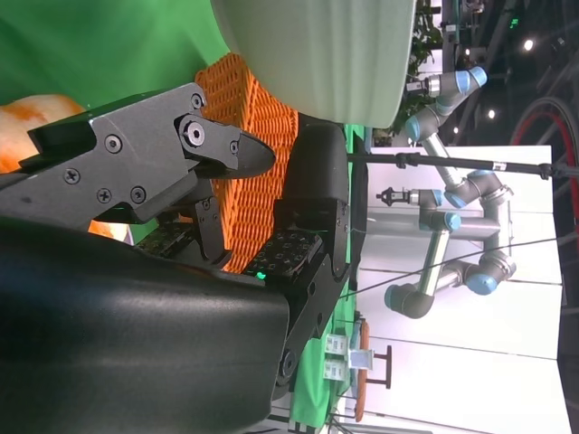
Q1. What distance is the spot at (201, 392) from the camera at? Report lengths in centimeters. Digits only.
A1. 7.9

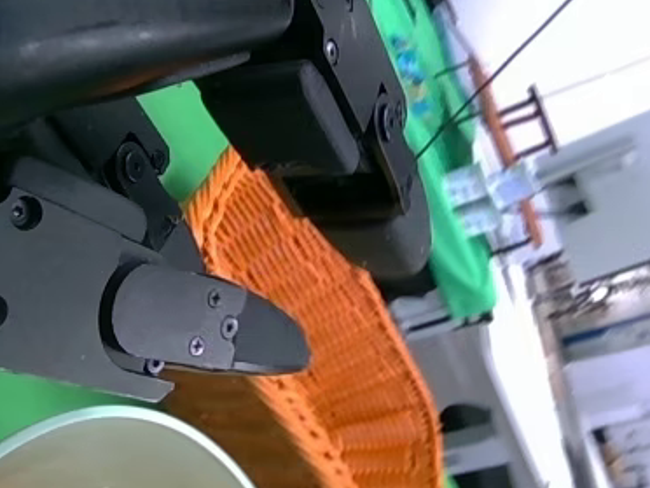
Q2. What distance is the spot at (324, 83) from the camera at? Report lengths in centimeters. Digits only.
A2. 11.4

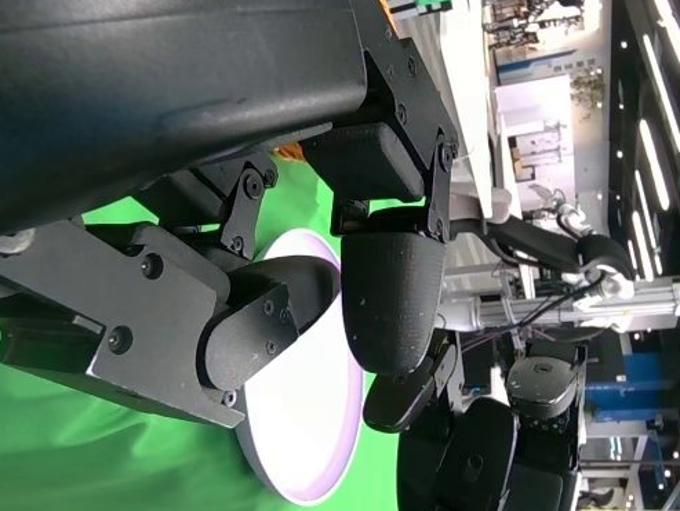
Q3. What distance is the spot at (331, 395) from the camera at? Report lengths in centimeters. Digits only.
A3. 47.2

